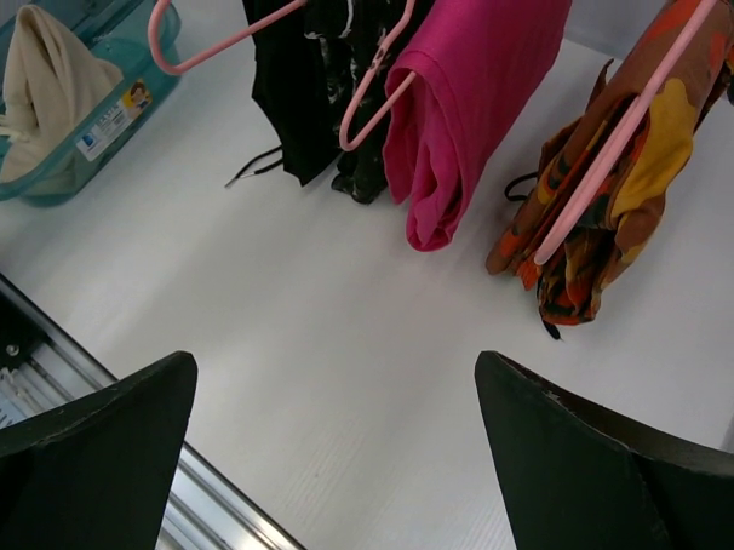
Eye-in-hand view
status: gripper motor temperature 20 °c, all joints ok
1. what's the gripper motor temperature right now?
the gripper motor is at 20 °c.
2. Quick one: fingertip distance to the trousers at x=292, y=97? (Unit: cm)
Around 34.5 cm
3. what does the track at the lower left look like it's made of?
it looks like it's made of shiny silver metal.
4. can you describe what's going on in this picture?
a gripper with two dark fingers is pointed into what looks like a white wardrobe or closet. folded clothes in black, bright pink and a brown and orange pattern hang from pink hangers, and a teal bin with a cream cloth sits in the top left. a metal sliding track runs along the lower left.
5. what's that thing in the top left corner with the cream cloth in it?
a teal plastic bin
